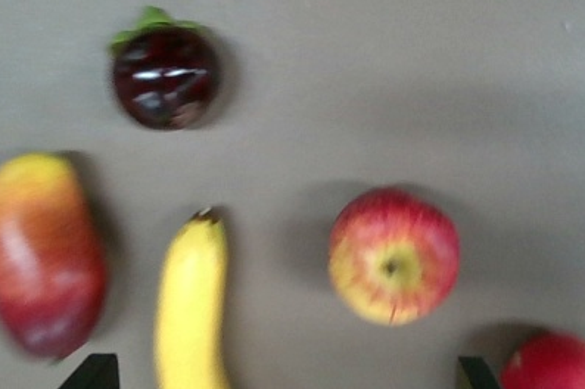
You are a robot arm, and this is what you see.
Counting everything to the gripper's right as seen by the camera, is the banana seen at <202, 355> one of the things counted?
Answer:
No
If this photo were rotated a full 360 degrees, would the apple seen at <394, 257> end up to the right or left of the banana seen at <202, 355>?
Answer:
Right
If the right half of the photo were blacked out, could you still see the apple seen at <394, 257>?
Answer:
No
